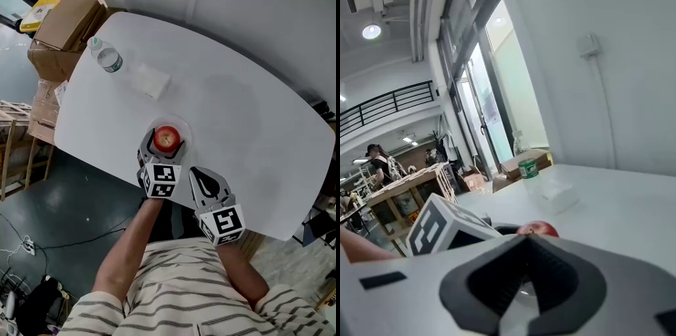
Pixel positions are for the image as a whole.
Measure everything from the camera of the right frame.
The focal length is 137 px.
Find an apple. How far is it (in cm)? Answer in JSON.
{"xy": [538, 229], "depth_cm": 20.6}
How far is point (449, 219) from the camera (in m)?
0.09
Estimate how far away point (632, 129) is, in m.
0.44
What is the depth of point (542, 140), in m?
1.41
